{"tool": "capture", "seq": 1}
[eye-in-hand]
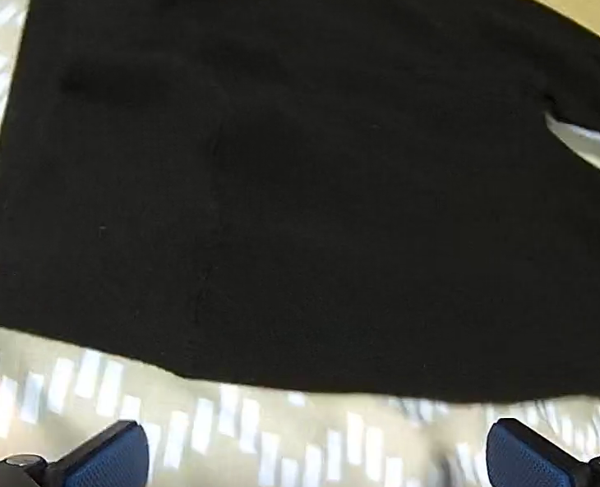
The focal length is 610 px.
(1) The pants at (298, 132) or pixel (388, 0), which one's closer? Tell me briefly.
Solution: Should be the pants at (298, 132).
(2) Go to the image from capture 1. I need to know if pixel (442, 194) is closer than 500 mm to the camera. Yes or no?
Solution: Yes.
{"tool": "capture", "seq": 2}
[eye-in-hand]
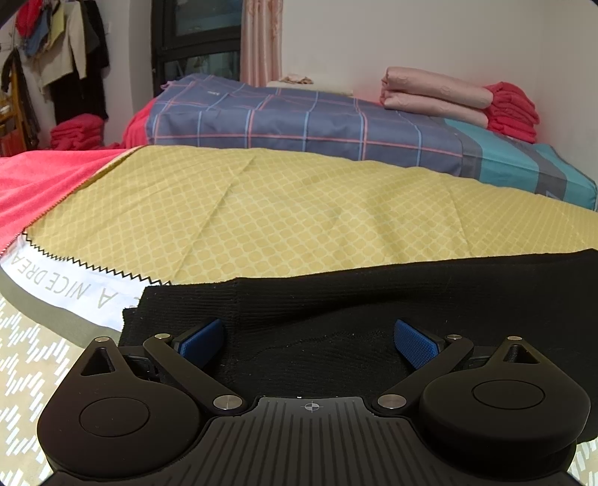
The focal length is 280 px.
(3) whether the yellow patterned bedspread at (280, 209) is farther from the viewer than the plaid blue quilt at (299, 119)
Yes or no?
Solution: No.
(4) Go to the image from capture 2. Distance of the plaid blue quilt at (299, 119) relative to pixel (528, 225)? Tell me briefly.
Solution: Close to 669 mm.
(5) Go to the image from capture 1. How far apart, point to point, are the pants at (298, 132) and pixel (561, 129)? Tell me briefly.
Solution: I'd say 193 mm.
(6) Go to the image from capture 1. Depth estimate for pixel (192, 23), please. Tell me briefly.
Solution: Approximately 244 mm.
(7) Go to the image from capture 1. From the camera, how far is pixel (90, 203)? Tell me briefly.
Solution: Roughly 182 mm from the viewpoint.
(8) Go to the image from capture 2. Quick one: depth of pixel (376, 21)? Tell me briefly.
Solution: It's 975 mm away.
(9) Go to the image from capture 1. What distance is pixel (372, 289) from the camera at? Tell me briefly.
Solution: It's about 212 mm away.
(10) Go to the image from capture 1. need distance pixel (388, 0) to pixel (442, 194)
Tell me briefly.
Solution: Roughly 136 mm in a straight line.
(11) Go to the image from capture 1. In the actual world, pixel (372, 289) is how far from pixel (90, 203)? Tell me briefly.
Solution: Close to 98 mm.
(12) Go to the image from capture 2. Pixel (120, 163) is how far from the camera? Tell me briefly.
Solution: Estimated at 330 mm.
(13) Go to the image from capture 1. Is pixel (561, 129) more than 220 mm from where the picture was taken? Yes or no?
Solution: Yes.
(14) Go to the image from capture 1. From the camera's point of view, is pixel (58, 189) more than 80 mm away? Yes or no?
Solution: Yes.
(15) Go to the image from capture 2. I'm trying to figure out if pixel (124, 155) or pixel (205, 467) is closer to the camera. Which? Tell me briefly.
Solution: Looks like pixel (205, 467).
